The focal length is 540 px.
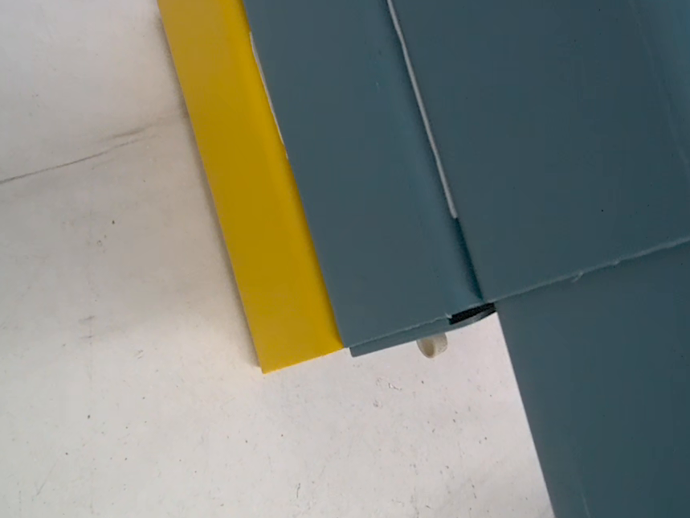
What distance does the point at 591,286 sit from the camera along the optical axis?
14.7cm

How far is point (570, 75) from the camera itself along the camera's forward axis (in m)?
0.141

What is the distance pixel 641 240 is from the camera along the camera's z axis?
0.131 meters

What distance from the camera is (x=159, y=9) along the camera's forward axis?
1.010 ft

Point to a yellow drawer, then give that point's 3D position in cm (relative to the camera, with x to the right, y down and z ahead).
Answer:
[251,162], at (-4.3, -4.0, 25.0)

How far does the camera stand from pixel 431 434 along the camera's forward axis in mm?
346

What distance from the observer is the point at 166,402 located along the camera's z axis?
248 millimetres

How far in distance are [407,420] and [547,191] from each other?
21.9 cm

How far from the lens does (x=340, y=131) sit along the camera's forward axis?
20.4 centimetres

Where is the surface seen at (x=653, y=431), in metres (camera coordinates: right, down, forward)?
(0.078, 0.042, 0.140)

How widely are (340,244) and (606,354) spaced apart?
0.101 metres

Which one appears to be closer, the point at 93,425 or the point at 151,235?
the point at 93,425

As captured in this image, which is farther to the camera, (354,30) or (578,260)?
(354,30)

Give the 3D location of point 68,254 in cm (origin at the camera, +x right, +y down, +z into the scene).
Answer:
(-12.7, -0.1, 24.1)

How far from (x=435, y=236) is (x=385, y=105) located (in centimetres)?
4.4

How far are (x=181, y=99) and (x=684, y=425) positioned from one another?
0.267m

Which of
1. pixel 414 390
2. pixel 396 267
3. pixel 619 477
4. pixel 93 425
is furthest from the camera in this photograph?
pixel 414 390

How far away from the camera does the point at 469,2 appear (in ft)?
0.526
